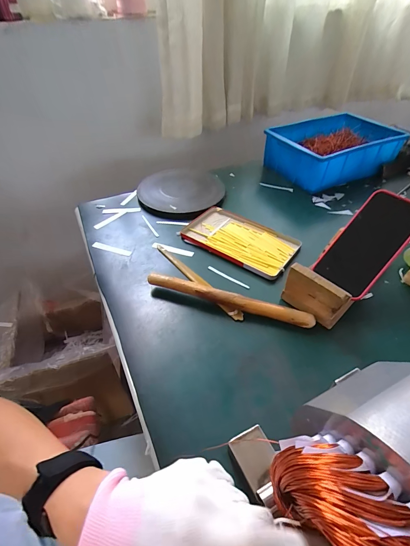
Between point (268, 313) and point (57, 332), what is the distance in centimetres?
86.3

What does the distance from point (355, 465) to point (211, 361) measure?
22.4 centimetres

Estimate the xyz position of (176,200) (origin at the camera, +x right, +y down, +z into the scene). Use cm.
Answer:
(-6.1, -14.9, 59.6)

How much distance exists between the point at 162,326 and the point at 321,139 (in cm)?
62.2

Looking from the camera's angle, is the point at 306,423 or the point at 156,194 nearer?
the point at 306,423

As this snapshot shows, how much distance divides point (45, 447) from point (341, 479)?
0.24m

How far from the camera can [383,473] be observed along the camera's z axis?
0.15m

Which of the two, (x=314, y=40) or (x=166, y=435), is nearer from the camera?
(x=166, y=435)

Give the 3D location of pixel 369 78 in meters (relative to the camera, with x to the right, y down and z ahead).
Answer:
(0.619, -0.732, 1.131)

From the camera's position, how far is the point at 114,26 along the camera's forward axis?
697mm

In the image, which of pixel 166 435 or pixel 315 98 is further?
pixel 315 98

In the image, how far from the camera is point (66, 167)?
116.4cm

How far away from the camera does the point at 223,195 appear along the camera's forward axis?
635mm

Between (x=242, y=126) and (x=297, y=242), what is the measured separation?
0.70m

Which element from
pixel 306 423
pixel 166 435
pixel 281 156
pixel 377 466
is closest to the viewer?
pixel 377 466

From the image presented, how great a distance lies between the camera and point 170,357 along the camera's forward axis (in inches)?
14.51

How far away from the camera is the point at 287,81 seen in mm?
1043

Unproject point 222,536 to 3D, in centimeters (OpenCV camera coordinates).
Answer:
(1.0, 15.6, 16.1)

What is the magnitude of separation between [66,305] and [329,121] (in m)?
0.99

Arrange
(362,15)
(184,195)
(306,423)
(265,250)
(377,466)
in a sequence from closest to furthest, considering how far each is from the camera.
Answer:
(377,466) → (306,423) → (265,250) → (184,195) → (362,15)

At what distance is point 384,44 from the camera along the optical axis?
1.09 meters

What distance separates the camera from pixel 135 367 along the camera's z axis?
1.171 ft

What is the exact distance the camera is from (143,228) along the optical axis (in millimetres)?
559
